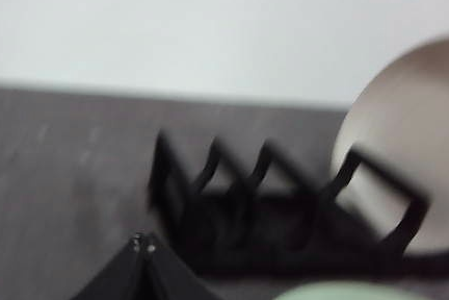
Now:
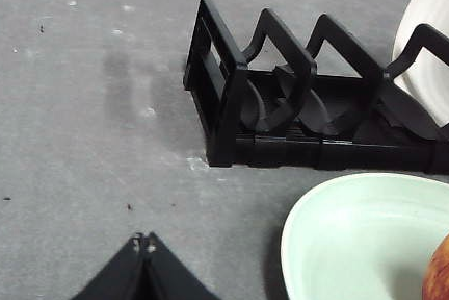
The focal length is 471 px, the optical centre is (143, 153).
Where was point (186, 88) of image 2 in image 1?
[149, 209]
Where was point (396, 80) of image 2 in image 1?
[337, 198]
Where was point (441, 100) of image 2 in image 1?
[379, 215]
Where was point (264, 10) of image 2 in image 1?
[216, 137]
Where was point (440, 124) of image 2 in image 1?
[380, 237]
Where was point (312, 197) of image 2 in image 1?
out of view
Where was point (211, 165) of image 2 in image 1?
hidden
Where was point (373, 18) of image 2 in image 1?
[313, 138]
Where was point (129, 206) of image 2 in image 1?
out of view
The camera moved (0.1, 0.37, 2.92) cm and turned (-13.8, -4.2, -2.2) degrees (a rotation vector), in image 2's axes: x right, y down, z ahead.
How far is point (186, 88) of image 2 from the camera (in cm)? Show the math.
Same point in image 1: (149, 209)
Lens distortion: small
Corrected for the turn = (149, 209) rotated by (13.8, 4.2, 2.2) degrees = (184, 96)
Shift in y = 96 - 88 = 8 px, too small to triangulate
Depth by eye ≈ 41.3 cm
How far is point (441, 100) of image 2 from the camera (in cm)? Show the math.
Same point in image 1: (379, 215)
Lens distortion: small
Corrected for the turn = (379, 215) rotated by (13.8, 4.2, 2.2) degrees = (422, 111)
Shift in x = 422 - 441 = -19 px
Pixels from centre = 422 - 143 = 279 px
Depth = (focal length × move right - pixels from centre × move ahead) / shift = (471 × 0.1 - 279 × 2.92) / (-19) = (47.1 - 814.68) / (-19) = -767.58 / (-19) = 40.4 cm
